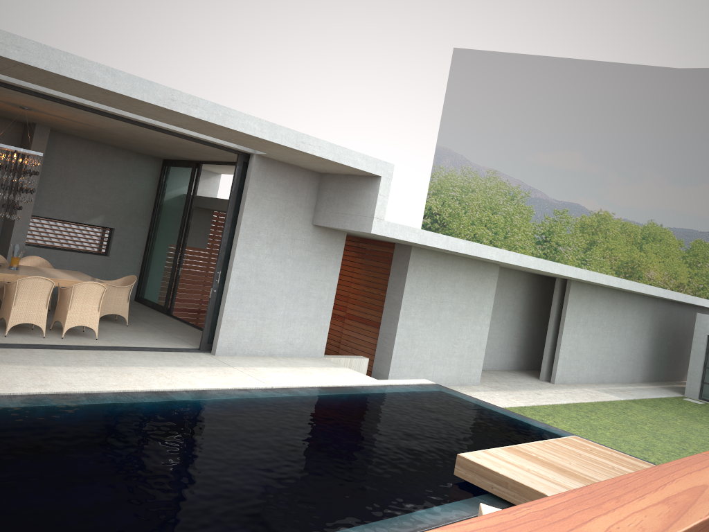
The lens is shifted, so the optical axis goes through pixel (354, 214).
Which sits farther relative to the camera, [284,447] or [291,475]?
[284,447]

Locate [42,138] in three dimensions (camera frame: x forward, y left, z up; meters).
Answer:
(11.43, 5.83, 1.43)

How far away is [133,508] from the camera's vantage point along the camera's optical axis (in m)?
4.25

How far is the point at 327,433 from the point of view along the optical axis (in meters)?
6.77

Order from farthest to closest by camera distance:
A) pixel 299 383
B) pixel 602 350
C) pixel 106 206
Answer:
pixel 602 350 → pixel 106 206 → pixel 299 383

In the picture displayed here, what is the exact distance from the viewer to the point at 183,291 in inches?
590

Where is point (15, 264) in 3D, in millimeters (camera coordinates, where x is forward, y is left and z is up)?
(15582, 8631, -1281)

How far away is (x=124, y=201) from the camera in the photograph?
526 inches

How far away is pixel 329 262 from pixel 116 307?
12.3 ft

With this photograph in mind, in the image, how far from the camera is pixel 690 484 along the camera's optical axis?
42.7 inches

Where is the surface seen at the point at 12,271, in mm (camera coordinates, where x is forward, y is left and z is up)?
(9194, 5145, -850)

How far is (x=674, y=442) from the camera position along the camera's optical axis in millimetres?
12539

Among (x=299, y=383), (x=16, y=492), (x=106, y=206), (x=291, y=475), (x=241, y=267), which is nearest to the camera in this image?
(x=16, y=492)

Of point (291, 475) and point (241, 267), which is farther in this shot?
point (241, 267)

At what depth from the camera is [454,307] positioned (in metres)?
13.8

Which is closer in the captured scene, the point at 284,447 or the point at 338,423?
the point at 284,447

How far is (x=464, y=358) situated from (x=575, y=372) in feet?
18.6

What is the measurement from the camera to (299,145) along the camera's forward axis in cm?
857

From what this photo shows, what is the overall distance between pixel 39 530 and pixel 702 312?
27.1 metres

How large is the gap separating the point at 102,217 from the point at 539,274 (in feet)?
41.9

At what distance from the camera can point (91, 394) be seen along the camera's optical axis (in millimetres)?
6595

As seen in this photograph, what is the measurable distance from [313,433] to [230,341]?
3.54m

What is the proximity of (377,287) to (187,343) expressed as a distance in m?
4.71
